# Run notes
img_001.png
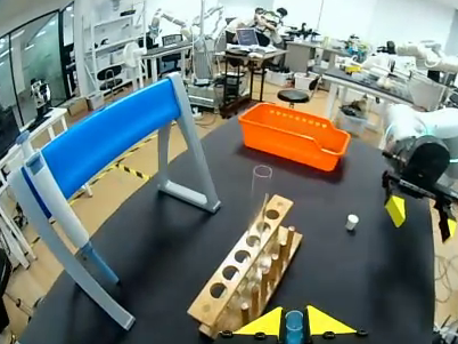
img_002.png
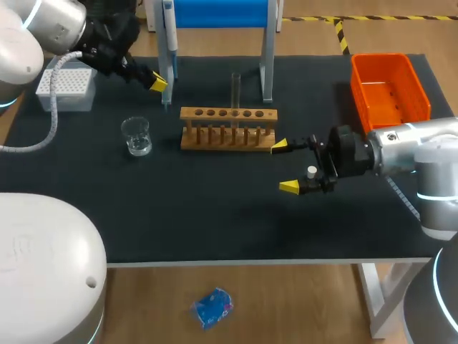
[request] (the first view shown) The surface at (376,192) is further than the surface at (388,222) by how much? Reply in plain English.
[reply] 8.1 cm, approximately.
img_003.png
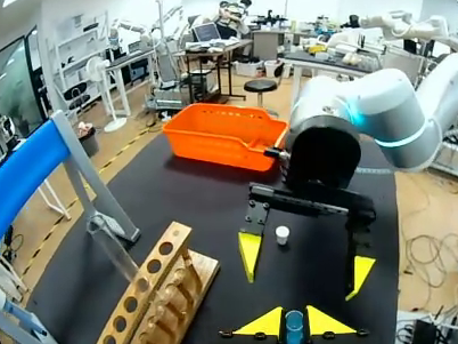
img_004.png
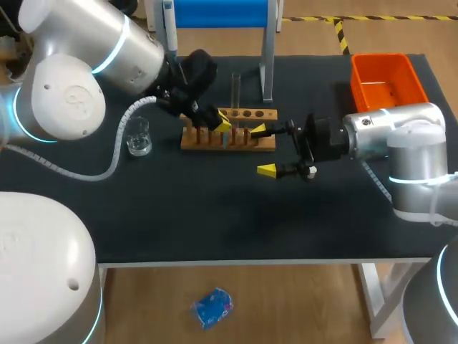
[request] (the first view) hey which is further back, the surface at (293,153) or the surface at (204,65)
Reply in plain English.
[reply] The surface at (204,65) is more distant.
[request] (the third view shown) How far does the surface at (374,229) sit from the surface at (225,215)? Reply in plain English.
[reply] The distance is about 28.7 cm.
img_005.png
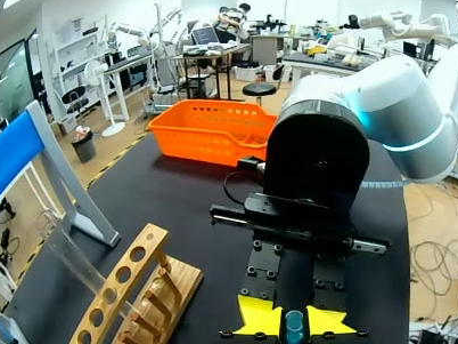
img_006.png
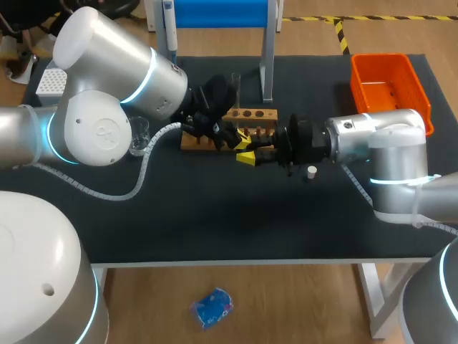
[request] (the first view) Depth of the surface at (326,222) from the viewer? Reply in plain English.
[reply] 45.8 cm.
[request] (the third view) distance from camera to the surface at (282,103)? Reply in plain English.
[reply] 277.5 cm, roughly.
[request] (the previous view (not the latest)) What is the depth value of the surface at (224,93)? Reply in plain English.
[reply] Depth: 315.6 cm.
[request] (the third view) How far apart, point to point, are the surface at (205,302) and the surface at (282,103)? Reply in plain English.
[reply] 273.0 cm or so.
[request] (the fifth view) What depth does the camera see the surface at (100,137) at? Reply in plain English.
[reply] It's roughly 276.6 cm from the lens.
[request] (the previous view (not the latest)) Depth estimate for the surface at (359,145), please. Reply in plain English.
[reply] I'd estimate 13.4 cm.
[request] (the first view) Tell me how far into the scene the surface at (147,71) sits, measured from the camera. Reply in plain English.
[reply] Approximately 456.0 cm.
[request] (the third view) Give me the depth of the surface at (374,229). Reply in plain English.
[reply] It's about 38.3 cm away.
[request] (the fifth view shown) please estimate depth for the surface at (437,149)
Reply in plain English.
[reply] 20.0 cm, roughly.
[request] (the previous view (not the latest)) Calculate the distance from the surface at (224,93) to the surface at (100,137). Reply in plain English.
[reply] Estimated: 168.6 cm.
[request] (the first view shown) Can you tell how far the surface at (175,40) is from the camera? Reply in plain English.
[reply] Estimated at 401.0 cm.
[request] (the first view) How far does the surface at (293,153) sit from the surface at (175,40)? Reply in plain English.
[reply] 436.3 cm
